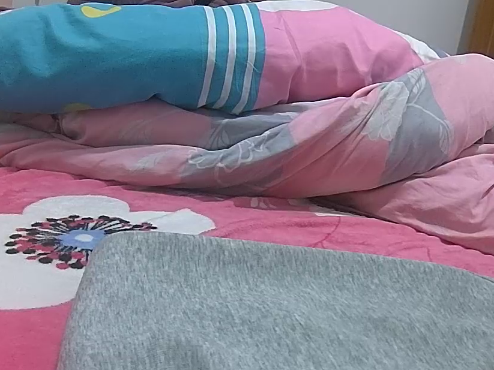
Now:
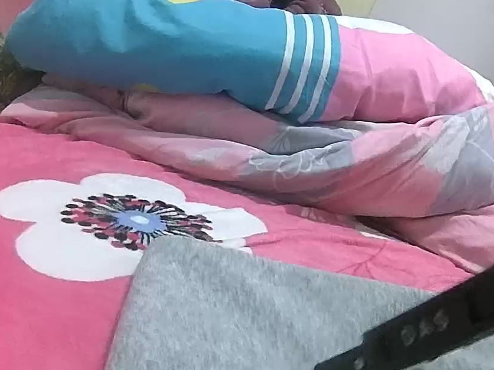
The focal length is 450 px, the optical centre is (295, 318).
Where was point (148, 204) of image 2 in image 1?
[92, 221]
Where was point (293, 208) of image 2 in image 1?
[241, 200]
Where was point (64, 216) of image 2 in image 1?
[8, 248]
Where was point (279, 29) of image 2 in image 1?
[199, 24]
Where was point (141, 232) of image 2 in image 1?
[85, 250]
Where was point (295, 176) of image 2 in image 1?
[237, 167]
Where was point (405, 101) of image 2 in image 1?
[338, 75]
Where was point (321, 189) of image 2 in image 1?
[266, 176]
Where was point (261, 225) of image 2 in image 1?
[209, 221]
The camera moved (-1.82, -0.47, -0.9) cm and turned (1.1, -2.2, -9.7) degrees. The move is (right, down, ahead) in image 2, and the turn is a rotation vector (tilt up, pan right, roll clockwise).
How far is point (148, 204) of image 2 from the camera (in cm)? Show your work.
In image 1: (92, 221)
Lens distortion: too large to triangulate
Estimated depth ~ 39.9 cm
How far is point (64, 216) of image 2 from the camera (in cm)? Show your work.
In image 1: (8, 248)
Lens distortion: too large to triangulate
Estimated depth ~ 31.8 cm
